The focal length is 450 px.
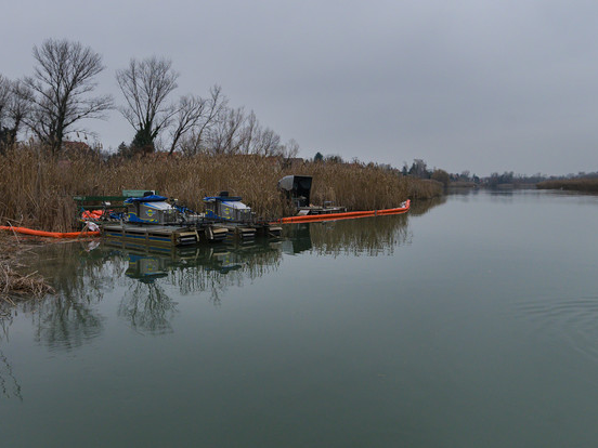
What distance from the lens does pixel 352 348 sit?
13.9ft

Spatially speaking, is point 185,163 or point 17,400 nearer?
point 17,400

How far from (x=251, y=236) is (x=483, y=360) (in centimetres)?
826

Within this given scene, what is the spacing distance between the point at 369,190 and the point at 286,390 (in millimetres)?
18627

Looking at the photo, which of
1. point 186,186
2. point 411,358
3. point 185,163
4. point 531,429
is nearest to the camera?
point 531,429

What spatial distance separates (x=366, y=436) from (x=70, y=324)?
3391mm

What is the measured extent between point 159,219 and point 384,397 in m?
8.50

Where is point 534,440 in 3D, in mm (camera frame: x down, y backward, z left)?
(1328, -2911, -1432)

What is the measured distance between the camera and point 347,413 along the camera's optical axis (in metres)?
3.09

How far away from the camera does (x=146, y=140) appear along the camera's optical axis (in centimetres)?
3791

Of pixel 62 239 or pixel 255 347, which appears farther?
pixel 62 239

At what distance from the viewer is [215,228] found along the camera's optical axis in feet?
35.6

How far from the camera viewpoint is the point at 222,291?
20.7ft

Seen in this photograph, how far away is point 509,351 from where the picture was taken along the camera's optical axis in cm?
430

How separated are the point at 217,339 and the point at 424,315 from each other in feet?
7.98

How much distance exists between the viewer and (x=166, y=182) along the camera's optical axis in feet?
50.1

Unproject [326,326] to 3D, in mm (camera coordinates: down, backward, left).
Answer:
(1086, -4866, -286)

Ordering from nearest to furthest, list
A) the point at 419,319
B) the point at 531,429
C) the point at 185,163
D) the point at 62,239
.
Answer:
the point at 531,429 → the point at 419,319 → the point at 62,239 → the point at 185,163

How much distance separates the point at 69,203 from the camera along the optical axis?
11.6 meters

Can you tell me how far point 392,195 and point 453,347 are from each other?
19528mm

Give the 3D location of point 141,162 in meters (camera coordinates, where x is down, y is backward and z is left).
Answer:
(-2.36, -17.05, 6.07)

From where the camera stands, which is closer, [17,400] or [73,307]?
[17,400]

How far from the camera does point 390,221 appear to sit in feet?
57.8
